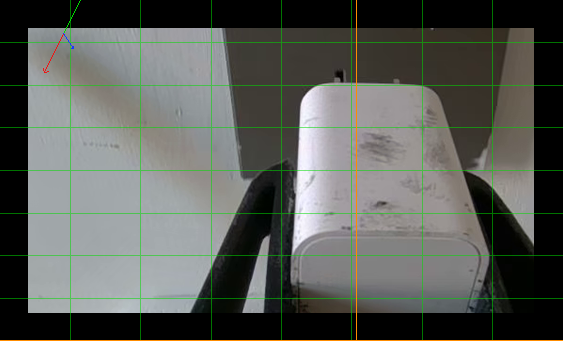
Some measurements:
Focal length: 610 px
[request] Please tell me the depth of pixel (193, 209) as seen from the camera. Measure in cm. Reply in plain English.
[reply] The estimated depth of pixel (193, 209) from the camera is 23.3 centimeters.
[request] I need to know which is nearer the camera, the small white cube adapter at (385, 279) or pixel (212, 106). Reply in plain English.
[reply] Between the small white cube adapter at (385, 279) and pixel (212, 106), the one that comes first in depth is the small white cube adapter at (385, 279).
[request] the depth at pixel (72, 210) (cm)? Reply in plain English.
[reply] The range from the camera to pixel (72, 210) is 23.6 centimeters.
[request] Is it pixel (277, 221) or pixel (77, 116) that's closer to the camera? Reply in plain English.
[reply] Between pixel (277, 221) and pixel (77, 116), the lens is nearest to pixel (277, 221).
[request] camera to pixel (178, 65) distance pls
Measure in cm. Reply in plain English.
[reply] The estimated depth of pixel (178, 65) from the camera is 20.0 centimeters.
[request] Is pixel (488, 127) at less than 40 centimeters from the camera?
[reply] yes
